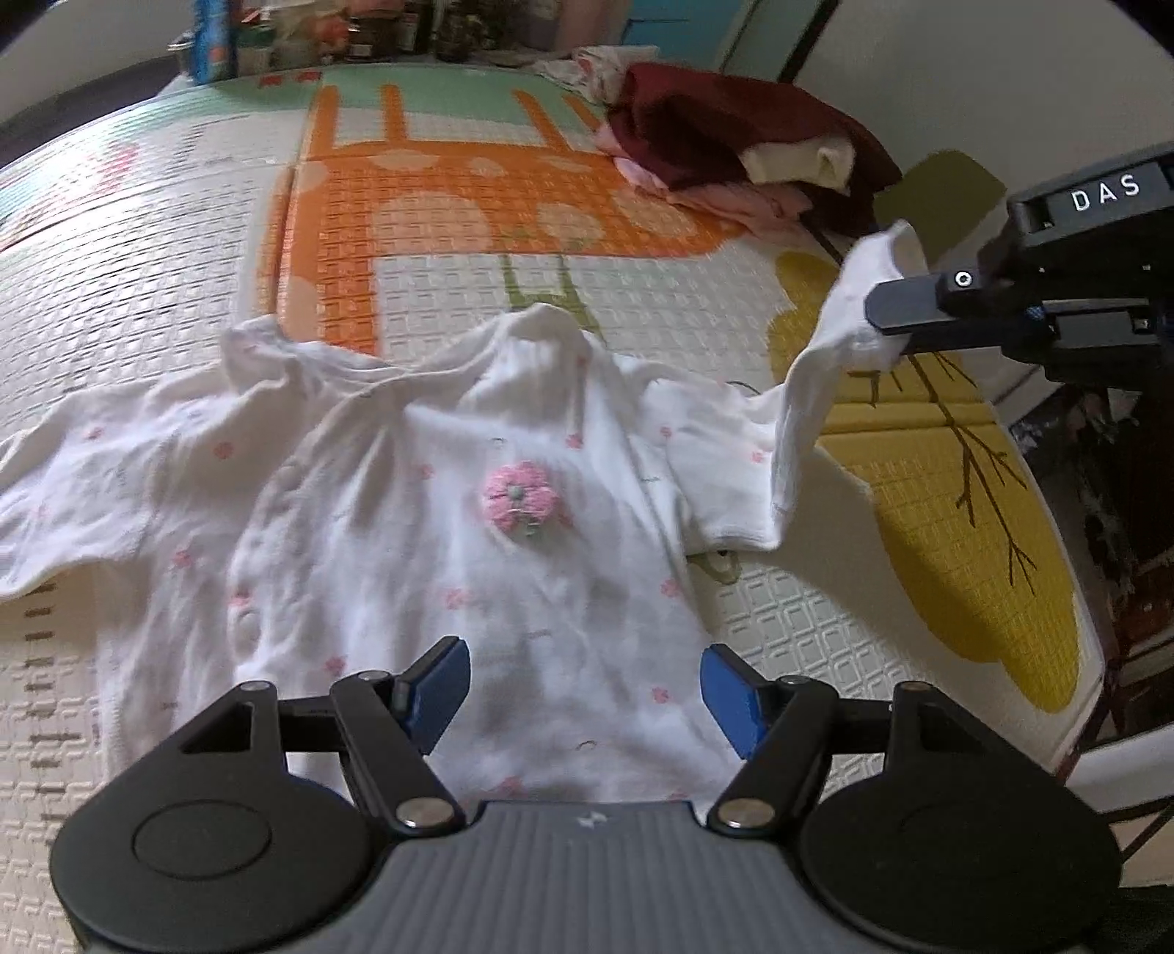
**Would you mind estimating how wide the knitted pink flower is in inches? Leave out the unit.**
1.1

**closer one? the knitted pink flower / the padded play mat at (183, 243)**
knitted pink flower

**How far is the sleeve from me, looking through this camera in inches? Leave out the unit.**
7.4

